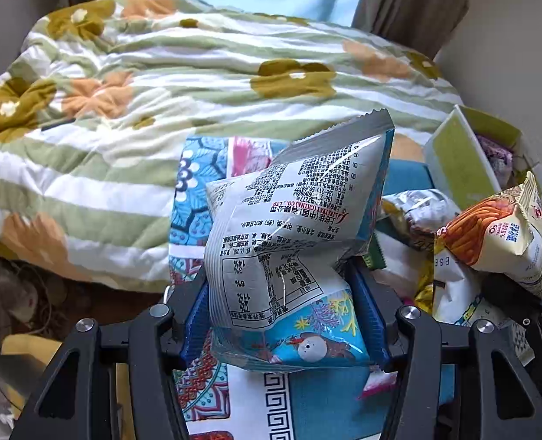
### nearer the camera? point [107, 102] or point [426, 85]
Point [107, 102]

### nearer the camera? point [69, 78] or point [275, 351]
Point [275, 351]

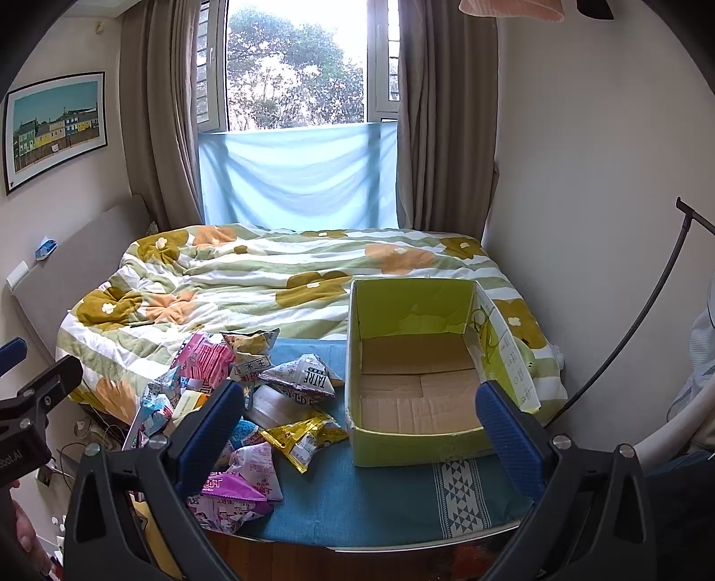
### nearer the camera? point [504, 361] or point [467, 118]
Point [504, 361]

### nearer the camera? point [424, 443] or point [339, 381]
Point [424, 443]

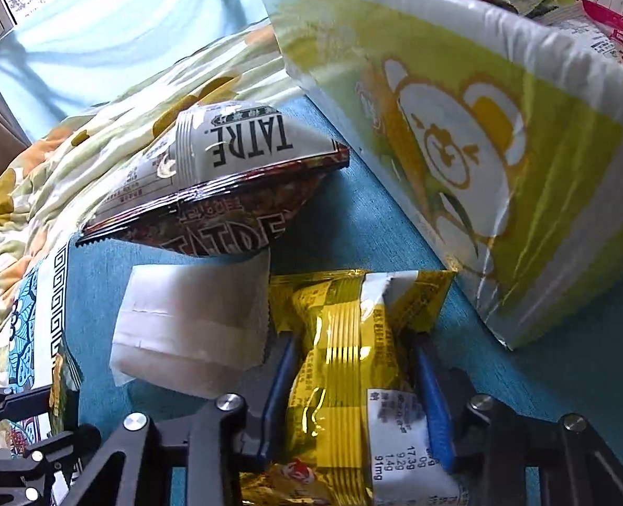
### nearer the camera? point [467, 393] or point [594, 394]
Point [467, 393]

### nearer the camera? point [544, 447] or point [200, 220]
Point [544, 447]

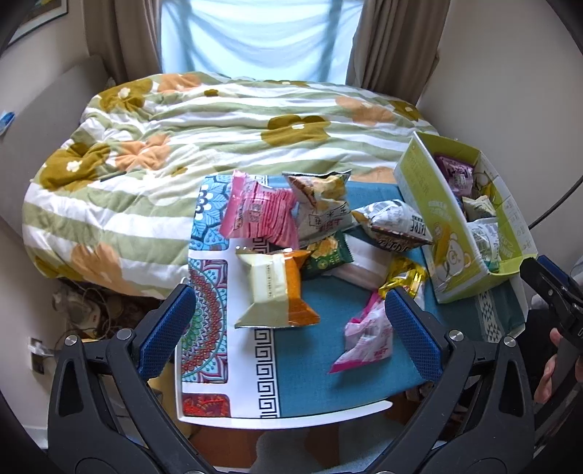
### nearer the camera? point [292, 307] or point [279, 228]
Point [292, 307]

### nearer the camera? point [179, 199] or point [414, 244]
Point [414, 244]

